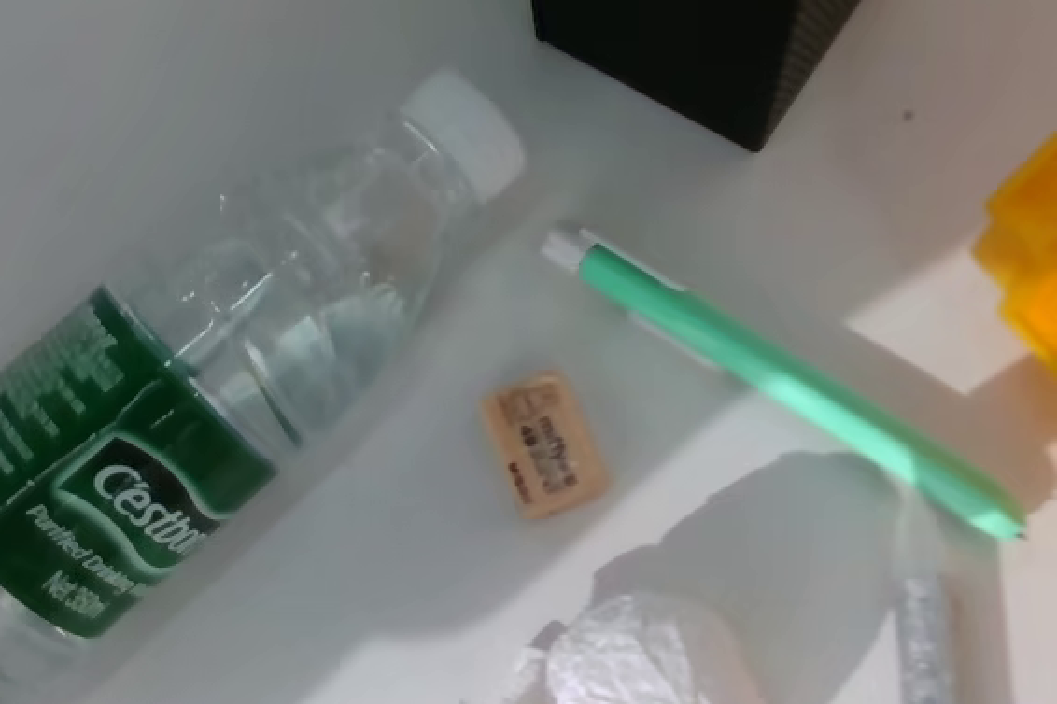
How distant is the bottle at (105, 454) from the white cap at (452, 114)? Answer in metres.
0.113 m
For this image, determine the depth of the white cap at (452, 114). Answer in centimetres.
27.7 cm
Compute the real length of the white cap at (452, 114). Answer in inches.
1.3 in
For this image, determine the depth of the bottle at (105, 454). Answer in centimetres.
24.3 cm
